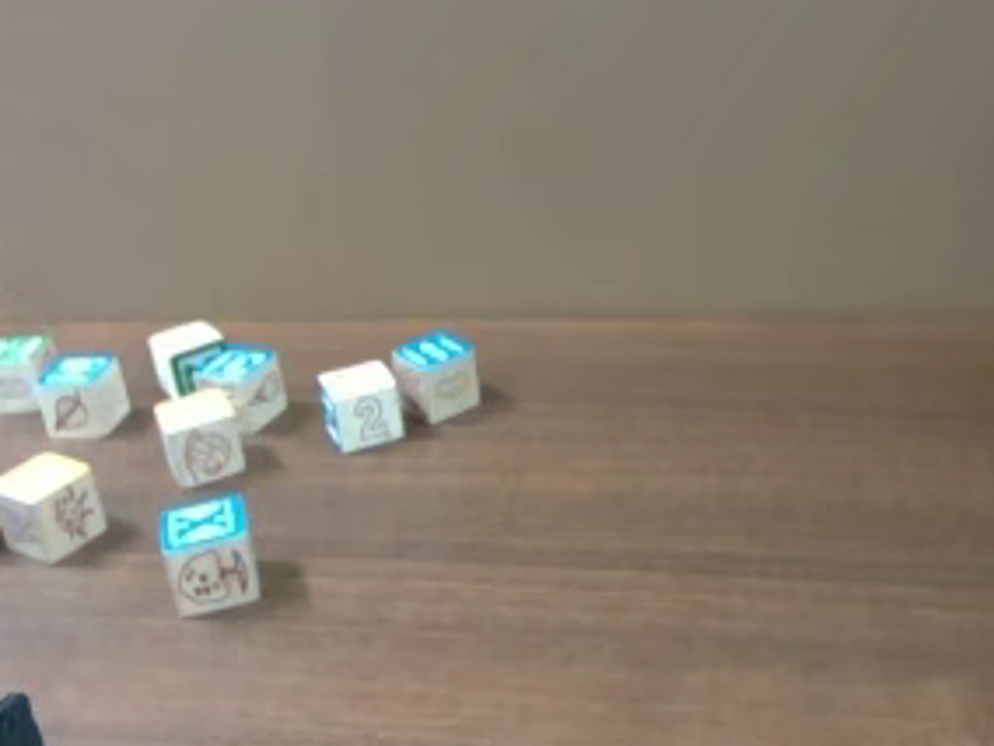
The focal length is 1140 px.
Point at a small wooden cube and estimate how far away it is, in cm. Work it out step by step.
Location: (47, 499)
Edges: (31, 461), (66, 556)
Apparent size = sqrt((66 - 31)^2 + (556 - 461)^2) = 101 px
Actual size: about 4.1 cm
Depth = focal length * actual size / apparent size = 1140 * 4.1 / 101 = 46.3 cm
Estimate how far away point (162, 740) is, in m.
0.36
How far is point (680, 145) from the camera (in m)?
0.60
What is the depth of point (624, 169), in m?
0.61
